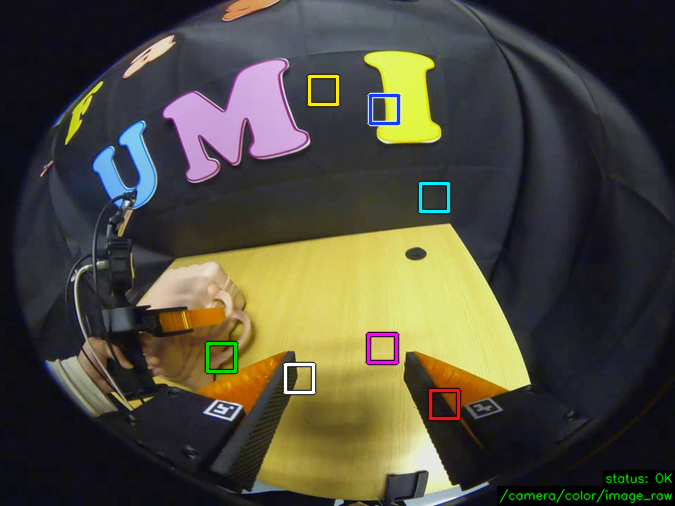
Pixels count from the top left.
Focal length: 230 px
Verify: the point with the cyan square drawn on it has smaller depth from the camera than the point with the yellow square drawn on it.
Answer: No
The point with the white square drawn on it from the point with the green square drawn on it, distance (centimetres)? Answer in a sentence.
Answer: The distance separating the point with the white square drawn on it and the point with the green square drawn on it is roughly 15.8 centimeters.
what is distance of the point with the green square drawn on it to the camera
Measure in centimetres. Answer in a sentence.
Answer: The point with the green square drawn on it sits 34.8 centimeters from the camera.
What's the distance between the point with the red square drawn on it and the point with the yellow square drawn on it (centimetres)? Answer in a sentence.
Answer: distance from the point with the red square drawn on it to the point with the yellow square drawn on it is roughly 57.4 centimeters
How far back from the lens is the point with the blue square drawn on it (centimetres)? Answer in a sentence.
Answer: The point with the blue square drawn on it is at a depth of 40.6 centimeters.
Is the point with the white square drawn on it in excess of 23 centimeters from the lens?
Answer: Yes
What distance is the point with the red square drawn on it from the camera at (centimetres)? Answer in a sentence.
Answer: The scene depth at the point with the red square drawn on it is 7.1 centimeters.
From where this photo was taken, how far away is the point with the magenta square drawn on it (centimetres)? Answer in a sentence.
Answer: The camera sees the point with the magenta square drawn on it at a depth of 35.5 centimeters.
